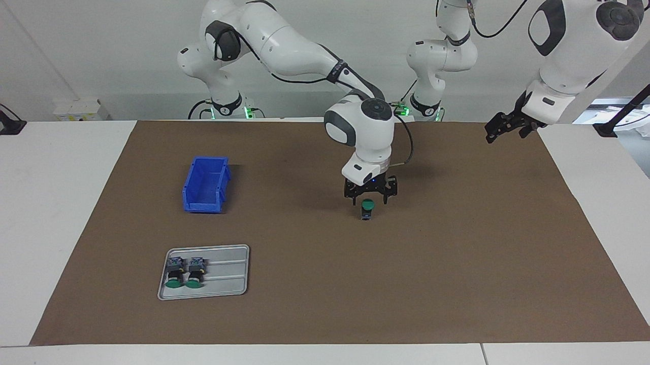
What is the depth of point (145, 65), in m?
1.696
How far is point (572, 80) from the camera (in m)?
0.568
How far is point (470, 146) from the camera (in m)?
1.174
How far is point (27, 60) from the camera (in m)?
1.636
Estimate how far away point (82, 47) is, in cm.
160.5
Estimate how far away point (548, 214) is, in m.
1.016
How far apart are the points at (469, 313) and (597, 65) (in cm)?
62.8
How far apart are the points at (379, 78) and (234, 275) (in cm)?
142.1
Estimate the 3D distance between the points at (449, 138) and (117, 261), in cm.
118.3
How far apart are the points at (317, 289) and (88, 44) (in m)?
1.713
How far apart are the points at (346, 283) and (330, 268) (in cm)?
6.2
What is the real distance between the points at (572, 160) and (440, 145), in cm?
48.6
